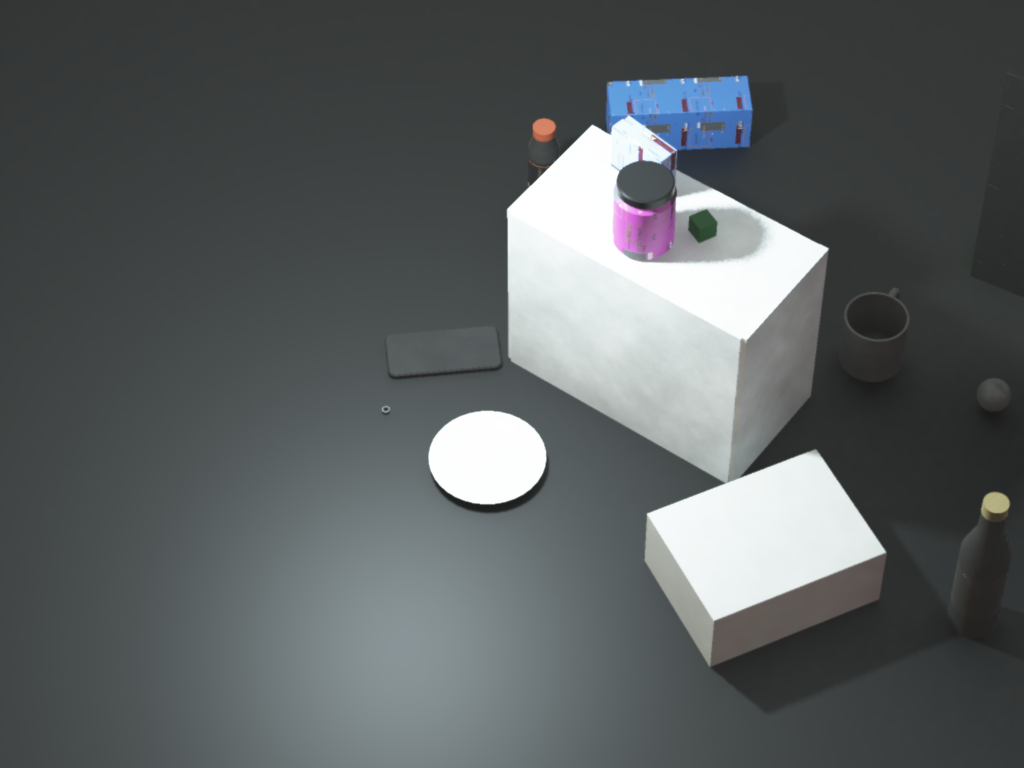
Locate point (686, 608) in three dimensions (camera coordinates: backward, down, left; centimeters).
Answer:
(-344.7, 26.8, -20.8)

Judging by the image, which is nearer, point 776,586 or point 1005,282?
point 776,586

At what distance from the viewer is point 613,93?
3.94 meters

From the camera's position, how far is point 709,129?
3.95 meters

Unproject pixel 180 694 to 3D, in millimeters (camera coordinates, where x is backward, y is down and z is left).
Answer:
(-3418, 367, 392)

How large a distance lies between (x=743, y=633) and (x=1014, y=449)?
0.48m

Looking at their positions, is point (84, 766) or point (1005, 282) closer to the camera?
point (84, 766)

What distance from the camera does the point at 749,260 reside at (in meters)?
3.47

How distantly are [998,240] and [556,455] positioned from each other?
0.62m

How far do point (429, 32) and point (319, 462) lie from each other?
0.79 meters

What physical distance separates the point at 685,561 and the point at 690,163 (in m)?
0.75

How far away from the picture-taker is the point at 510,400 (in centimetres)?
370.0

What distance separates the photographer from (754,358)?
11.321 feet

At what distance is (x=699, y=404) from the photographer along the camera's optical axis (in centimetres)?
353.7

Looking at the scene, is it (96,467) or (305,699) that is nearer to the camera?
(305,699)

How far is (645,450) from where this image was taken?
143.60 inches

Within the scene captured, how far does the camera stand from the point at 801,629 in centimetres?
347.1
